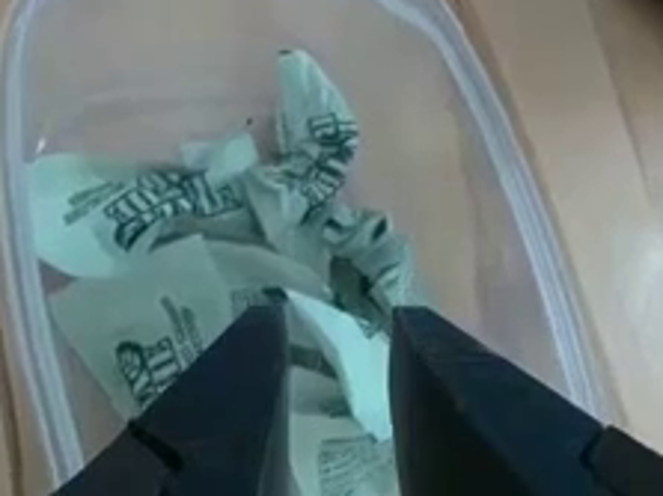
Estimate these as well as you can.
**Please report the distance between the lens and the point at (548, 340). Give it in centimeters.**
About 24.1cm

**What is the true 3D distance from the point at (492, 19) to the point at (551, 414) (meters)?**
About 0.196m

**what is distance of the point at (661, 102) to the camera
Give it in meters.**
About 0.280m

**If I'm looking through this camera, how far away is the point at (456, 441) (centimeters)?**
About 8.3cm

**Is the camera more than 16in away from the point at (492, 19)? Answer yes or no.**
No

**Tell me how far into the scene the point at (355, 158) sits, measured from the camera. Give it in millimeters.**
About 231mm

